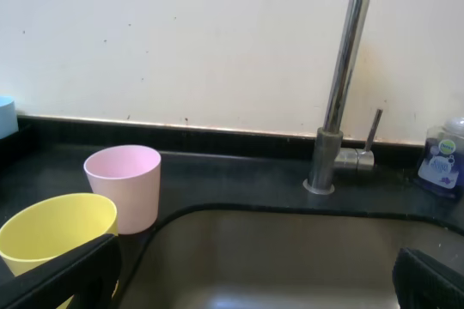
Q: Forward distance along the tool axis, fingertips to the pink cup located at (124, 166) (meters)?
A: About 0.219 meters.
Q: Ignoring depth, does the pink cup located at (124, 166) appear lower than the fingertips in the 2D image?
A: No.
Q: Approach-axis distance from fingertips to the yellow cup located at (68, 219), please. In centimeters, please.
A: About 12.3 centimeters.
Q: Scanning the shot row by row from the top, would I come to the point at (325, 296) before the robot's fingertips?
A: No.
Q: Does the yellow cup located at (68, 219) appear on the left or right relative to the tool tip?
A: Left.
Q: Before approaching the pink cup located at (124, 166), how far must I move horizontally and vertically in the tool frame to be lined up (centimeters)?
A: 16.5 centimeters to the left, then 9.4 centimeters down.
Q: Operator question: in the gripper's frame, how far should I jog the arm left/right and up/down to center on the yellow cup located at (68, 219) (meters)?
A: 0.173 meters to the left, then 0.093 meters down.
